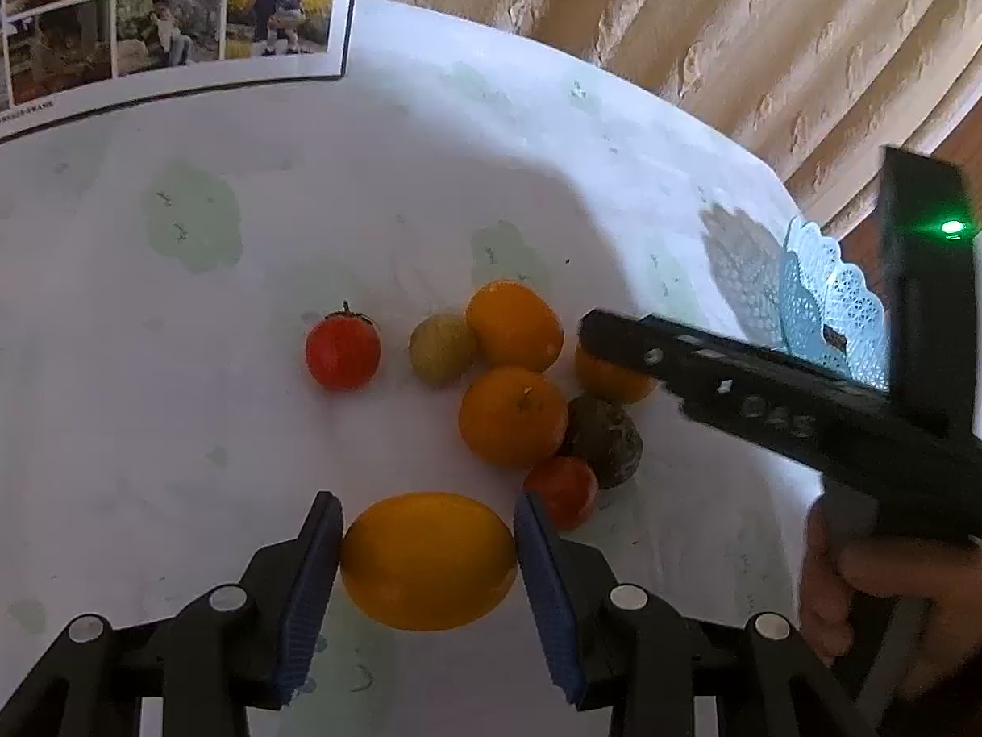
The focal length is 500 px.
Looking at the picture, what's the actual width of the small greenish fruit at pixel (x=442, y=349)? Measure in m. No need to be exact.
0.03 metres
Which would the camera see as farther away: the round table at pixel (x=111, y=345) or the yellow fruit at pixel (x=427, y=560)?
The round table
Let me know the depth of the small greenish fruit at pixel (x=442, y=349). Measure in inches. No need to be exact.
7 inches
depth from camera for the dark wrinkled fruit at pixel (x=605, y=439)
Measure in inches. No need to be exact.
7 inches
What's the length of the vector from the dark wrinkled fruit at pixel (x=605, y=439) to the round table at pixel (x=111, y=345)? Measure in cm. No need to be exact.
19 centimetres
